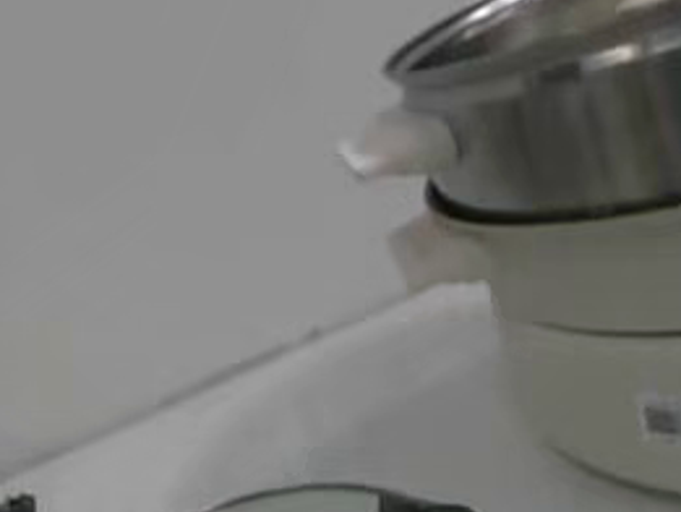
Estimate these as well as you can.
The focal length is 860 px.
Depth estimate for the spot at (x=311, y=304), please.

76.0 cm

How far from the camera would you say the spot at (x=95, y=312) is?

72.3 cm

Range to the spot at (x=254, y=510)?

52.7 cm

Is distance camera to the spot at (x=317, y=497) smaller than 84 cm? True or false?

True

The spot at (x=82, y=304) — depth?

71.9 cm

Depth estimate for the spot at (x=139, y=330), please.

73.5 cm

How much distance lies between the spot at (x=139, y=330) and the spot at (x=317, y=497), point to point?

28.3 cm

